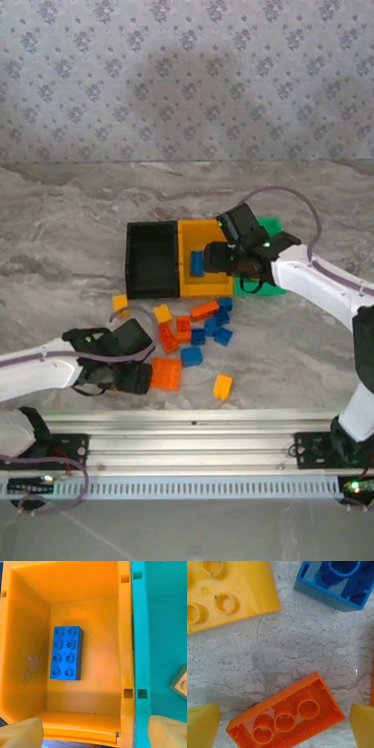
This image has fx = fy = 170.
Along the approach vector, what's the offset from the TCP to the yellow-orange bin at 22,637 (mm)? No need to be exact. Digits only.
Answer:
94
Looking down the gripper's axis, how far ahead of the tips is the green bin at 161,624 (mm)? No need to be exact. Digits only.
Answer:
121
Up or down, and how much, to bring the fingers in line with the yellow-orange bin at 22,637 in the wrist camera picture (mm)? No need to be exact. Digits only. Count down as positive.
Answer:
-24
